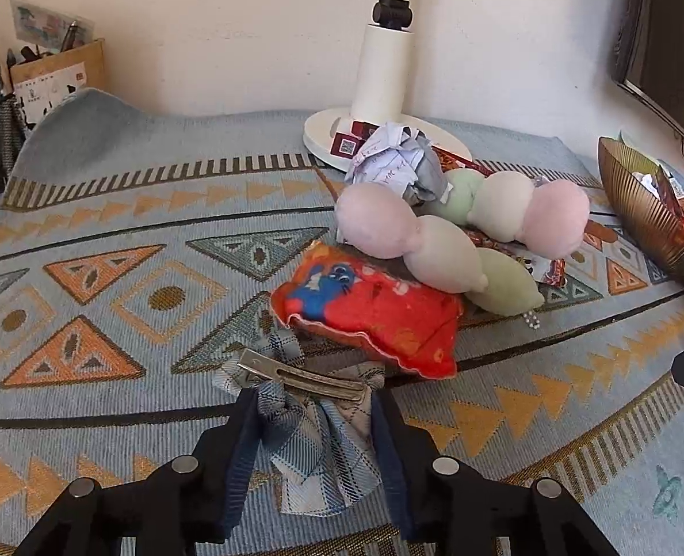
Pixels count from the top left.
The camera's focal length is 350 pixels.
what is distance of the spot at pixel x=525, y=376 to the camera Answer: 16.0 cm
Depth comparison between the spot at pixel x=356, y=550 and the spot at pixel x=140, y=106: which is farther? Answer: The spot at pixel x=140, y=106
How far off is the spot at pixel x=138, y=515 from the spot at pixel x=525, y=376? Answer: 17.5 cm
